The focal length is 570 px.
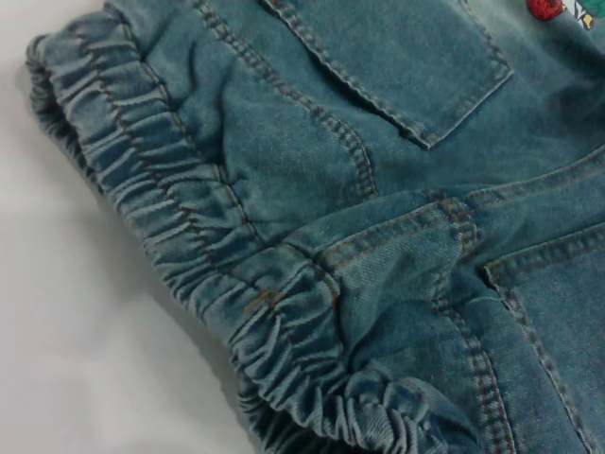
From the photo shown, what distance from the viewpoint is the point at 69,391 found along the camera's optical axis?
0.262 meters

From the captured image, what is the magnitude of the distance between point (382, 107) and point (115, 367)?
207 millimetres

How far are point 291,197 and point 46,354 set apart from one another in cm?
13.8

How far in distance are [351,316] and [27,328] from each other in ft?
0.488

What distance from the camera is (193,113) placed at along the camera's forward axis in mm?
305

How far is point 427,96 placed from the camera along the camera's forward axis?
356mm

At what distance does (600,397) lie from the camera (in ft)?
0.988

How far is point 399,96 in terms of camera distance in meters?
0.351

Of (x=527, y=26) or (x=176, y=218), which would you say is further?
(x=527, y=26)

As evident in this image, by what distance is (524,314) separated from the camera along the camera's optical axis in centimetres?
30.6

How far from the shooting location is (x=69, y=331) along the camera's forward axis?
27.2 centimetres

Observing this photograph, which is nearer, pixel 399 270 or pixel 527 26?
pixel 399 270

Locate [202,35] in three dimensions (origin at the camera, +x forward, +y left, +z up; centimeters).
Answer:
(32.6, 5.2, 11.0)

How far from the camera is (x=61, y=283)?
0.916 feet

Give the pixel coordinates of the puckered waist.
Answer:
(190, 235)

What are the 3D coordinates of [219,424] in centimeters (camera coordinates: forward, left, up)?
(27.7, 3.6, -9.2)

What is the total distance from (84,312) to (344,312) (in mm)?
124
